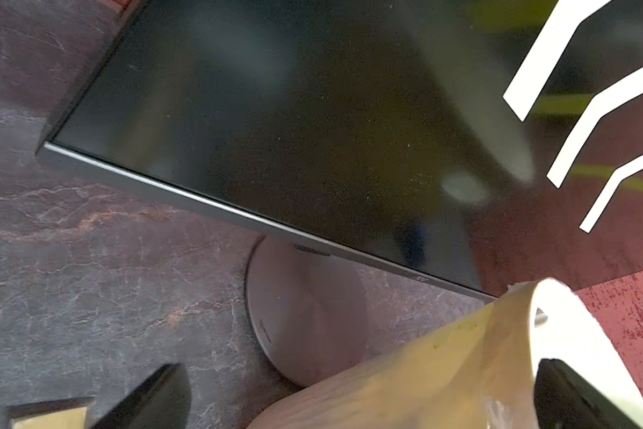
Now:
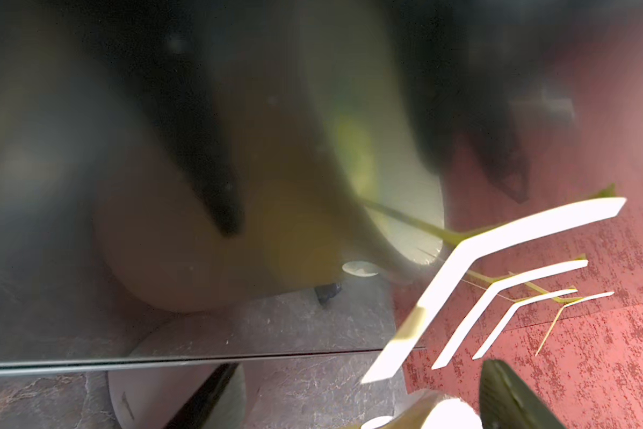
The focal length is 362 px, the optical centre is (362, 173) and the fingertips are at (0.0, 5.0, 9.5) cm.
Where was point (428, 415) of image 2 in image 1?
[533, 289]
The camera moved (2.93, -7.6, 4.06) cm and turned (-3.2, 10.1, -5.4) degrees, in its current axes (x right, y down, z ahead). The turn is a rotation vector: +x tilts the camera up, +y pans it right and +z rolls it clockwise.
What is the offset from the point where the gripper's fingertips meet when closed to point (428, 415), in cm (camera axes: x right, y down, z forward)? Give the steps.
Same point in image 1: (533, 289)
Lens distortion: small
Without the rotation = (533, 289) rotated by (3.2, -10.1, 5.4) degrees = (449, 272)
Parallax in y = 272 − 415 = -143 px
Pixels from centre = 272 − 173 = 99 px
Depth = (focal length × move down − pixels from centre × move ahead) / parallax = (362 × (-7.6) − 99 × 4.06) / (-143) = (-2751.2 − 401.94) / (-143) = -3153.14 / (-143) = 22.0 cm
Right of the camera ≈ 4.0 cm
Down from the camera ≈ 13.8 cm
Offset = (right, down, depth) − fingertips = (4.0, 13.8, 22.0) − (0.0, 5.0, 9.5) = (4.0, 8.8, 12.5) cm
Between the fingers? no
